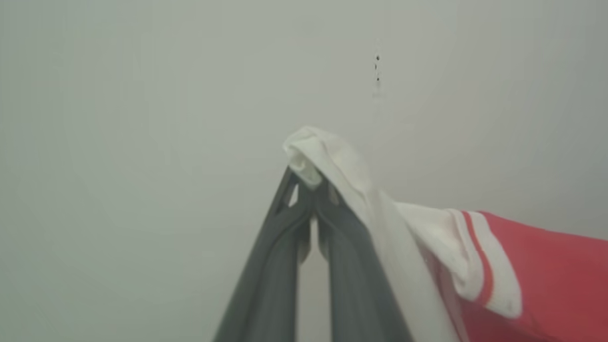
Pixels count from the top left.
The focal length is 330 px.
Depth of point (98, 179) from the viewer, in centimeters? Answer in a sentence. It's 42cm away.
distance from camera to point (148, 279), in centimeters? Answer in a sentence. It's roughly 45cm from the lens.
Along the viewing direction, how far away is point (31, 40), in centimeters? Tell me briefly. Maybe 38cm.
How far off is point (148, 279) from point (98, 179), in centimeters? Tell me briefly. Just about 14cm.
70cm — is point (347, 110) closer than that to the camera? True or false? True
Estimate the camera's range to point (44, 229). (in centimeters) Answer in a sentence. I'd estimate 43cm.
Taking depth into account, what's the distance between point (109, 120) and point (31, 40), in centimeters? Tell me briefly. Straight line: 13cm.
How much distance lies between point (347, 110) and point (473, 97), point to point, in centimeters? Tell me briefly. 18cm or so.
